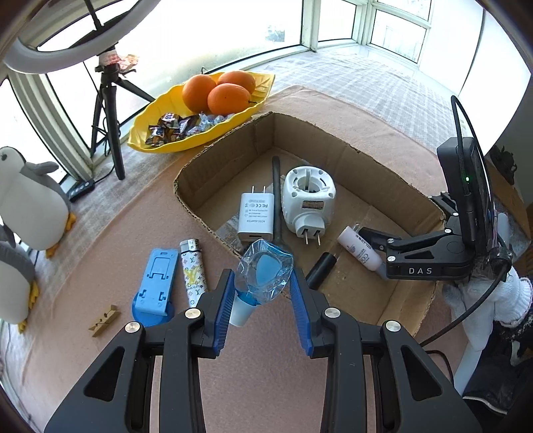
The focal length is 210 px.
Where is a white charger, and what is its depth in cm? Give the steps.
Position in the image: (256, 214)
Opposite edges: (239, 213), (273, 214)
Size in the image = sqrt((273 - 239)^2 + (214 - 213)^2) = 34 px
Physical size: about 3.3 cm
Distance = focal length * physical size / size in the image = 210 * 3.3 / 34 = 20.4 cm
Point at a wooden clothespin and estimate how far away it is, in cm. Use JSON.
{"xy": [102, 322], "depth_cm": 16.3}
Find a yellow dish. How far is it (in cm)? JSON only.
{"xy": [167, 103], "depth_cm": 33.0}
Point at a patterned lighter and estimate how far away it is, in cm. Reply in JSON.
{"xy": [191, 253], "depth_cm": 20.7}
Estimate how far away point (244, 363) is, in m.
0.16
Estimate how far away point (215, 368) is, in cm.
15.8
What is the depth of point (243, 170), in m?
0.27
